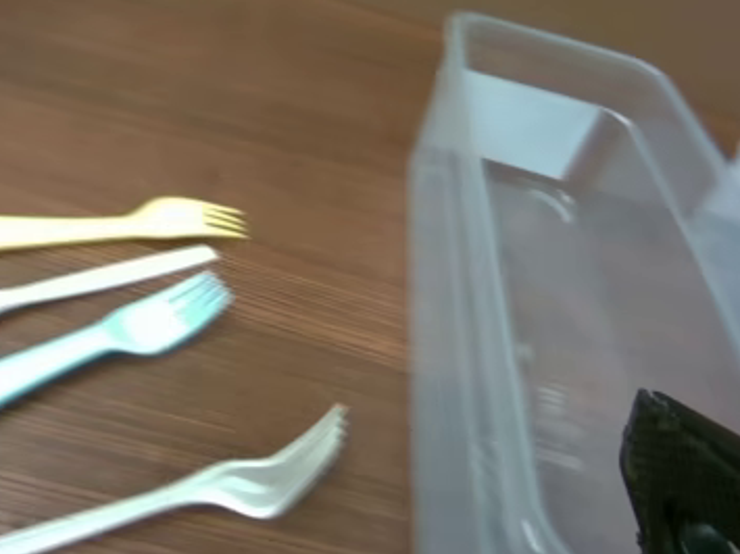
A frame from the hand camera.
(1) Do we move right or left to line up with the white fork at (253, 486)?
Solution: left
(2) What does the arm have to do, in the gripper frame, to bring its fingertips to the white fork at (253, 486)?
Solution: 0.7 in left; 5.3 in down; 4.0 in forward
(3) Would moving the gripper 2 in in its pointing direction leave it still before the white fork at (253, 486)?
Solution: Yes
